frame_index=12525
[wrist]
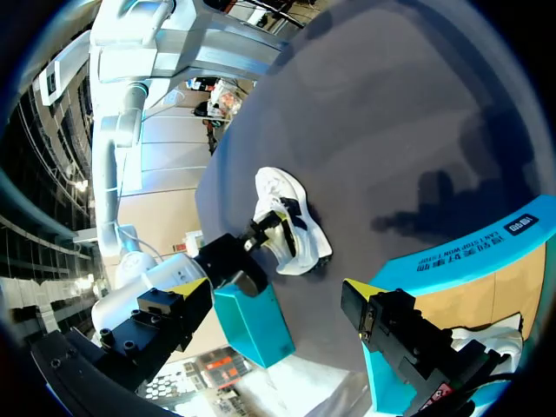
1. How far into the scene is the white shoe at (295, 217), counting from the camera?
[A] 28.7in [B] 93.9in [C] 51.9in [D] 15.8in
[D] 15.8in
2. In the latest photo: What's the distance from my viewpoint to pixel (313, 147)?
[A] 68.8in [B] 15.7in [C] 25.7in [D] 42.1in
[B] 15.7in
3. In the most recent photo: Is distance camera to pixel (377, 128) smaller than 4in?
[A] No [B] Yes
[A] No
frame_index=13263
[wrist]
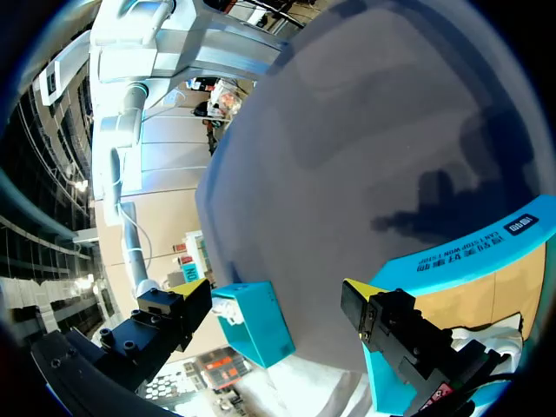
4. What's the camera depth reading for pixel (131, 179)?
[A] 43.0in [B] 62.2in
[B] 62.2in
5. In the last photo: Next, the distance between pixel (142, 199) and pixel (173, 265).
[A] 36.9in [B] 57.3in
[A] 36.9in
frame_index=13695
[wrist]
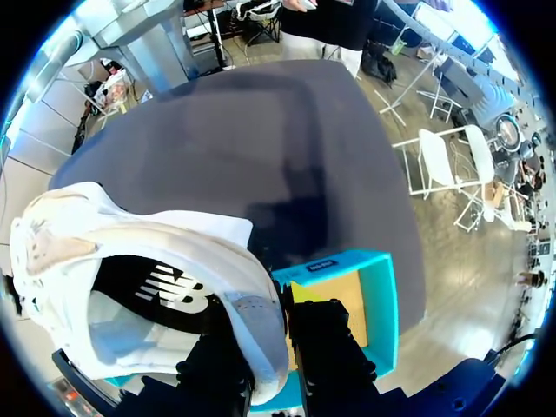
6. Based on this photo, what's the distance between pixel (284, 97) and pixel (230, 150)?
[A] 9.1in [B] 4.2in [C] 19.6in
[A] 9.1in
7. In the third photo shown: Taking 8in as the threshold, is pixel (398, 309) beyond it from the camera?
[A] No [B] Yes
[B] Yes
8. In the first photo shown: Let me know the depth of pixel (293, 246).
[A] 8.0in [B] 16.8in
[B] 16.8in
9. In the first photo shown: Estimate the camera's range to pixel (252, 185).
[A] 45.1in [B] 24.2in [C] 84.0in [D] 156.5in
[B] 24.2in
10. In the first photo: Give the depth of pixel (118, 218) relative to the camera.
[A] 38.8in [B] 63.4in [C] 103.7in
[B] 63.4in
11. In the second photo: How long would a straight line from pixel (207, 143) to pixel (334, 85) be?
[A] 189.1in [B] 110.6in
[B] 110.6in
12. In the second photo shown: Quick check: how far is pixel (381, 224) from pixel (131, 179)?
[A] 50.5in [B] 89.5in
[B] 89.5in
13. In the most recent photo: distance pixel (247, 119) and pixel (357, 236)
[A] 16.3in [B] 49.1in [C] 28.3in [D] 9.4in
[A] 16.3in
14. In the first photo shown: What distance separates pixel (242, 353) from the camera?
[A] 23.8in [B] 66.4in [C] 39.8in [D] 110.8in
[A] 23.8in
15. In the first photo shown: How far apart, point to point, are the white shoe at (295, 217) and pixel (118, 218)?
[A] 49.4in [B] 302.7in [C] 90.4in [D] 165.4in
[C] 90.4in
